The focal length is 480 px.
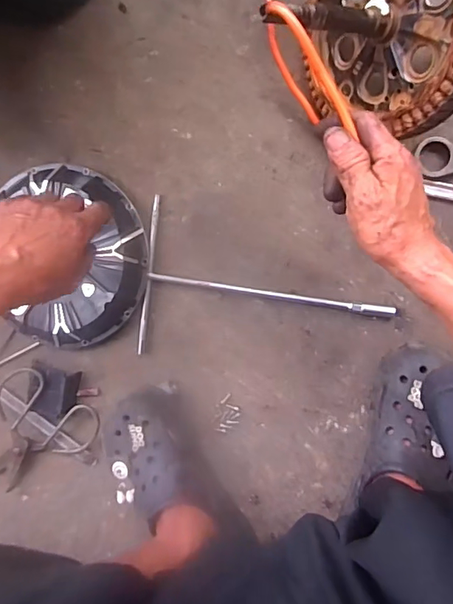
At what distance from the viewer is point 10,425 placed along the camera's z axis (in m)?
0.63

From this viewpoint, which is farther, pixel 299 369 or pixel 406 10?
pixel 299 369

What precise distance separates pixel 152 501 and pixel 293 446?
0.567ft

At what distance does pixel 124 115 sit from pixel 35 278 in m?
0.29

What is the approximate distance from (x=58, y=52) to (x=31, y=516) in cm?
59.4

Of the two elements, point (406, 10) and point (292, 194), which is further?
point (292, 194)

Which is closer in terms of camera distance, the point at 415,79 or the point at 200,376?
the point at 415,79

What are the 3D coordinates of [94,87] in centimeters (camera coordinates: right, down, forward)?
(-15.7, -25.5, 56.7)

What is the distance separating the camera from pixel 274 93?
0.53 m

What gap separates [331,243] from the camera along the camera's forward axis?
1.813 feet

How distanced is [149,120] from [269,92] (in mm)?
145

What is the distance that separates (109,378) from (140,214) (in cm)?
21.5

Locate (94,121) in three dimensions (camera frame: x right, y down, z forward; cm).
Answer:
(-15.9, -21.8, 57.6)

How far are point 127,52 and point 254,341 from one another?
372mm

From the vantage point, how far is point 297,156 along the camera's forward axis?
537 millimetres

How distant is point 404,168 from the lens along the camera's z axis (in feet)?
1.12

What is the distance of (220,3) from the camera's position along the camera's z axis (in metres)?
0.53

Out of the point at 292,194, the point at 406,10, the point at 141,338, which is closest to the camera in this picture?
the point at 406,10

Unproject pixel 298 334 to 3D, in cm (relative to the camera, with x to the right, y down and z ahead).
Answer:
(8.6, 3.9, 57.9)

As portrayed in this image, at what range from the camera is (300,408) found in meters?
0.59

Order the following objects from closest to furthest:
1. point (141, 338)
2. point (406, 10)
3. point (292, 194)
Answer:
point (406, 10) → point (292, 194) → point (141, 338)

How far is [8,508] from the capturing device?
0.67 metres

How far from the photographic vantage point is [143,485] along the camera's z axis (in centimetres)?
54.3
